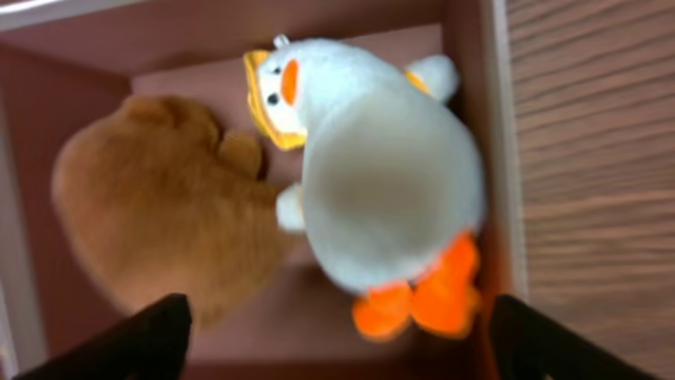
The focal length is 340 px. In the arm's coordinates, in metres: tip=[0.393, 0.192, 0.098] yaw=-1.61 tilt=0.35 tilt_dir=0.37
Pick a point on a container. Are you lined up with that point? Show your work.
Container: pixel (95, 51)
Where the gripper would land: (348, 268)
Gap right in the image ≈ -0.119 m
Gap up in the image ≈ 0.089 m
Image right, in the arm's axes = (cos(yaw), sin(yaw)) = (cos(-1.61), sin(-1.61)) = (-0.039, -0.999)
Image up, in the arm's axes = (-sin(yaw), cos(yaw)) = (0.999, -0.039)
Move = gap right · image right + gap up · image up = -0.119 · (-0.039, -0.999) + 0.089 · (0.999, -0.039) = (0.094, 0.115) m
Target = tip + move = (0.393, 0.192) + (0.094, 0.115) = (0.487, 0.307) m
Distance to move = √(0.094² + 0.115²) = 0.149 m
Lined up (within 0.02 m)? 0.149 ≥ 0.02, so no
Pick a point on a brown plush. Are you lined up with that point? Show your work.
Brown plush: pixel (165, 205)
Where the gripper would land: (348, 268)
Gap right in the image ≈ -0.069 m
Gap up in the image ≈ 0.023 m
Image right, in the arm's axes = (cos(yaw), sin(yaw)) = (cos(-1.61), sin(-1.61)) = (-0.039, -0.999)
Image up, in the arm's axes = (-sin(yaw), cos(yaw)) = (0.999, -0.039)
Move = gap right · image right + gap up · image up = -0.069 · (-0.039, -0.999) + 0.023 · (0.999, -0.039) = (0.026, 0.068) m
Target = tip + move = (0.393, 0.192) + (0.026, 0.068) = (0.419, 0.260) m
Distance to move = √(0.026² + 0.068²) = 0.073 m
Lined up (within 0.02 m)? 0.073 ≥ 0.02, so no
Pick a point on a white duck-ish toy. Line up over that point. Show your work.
White duck-ish toy: pixel (385, 205)
Where the gripper would land: (348, 268)
Gap right in the image ≈ 0.014 m
Gap up in the image ≈ 0.026 m
Image right, in the arm's axes = (cos(yaw), sin(yaw)) = (cos(-1.61), sin(-1.61)) = (-0.039, -0.999)
Image up, in the arm's axes = (-sin(yaw), cos(yaw)) = (0.999, -0.039)
Move = gap right · image right + gap up · image up = 0.014 · (-0.039, -0.999) + 0.026 · (0.999, -0.039) = (0.025, -0.015) m
Target = tip + move = (0.393, 0.192) + (0.025, -0.015) = (0.418, 0.177) m
Distance to move = √(0.025² + (-0.015)²) = 0.029 m
Already lined up (within 0.02 m)? 0.029 ≥ 0.02, so no
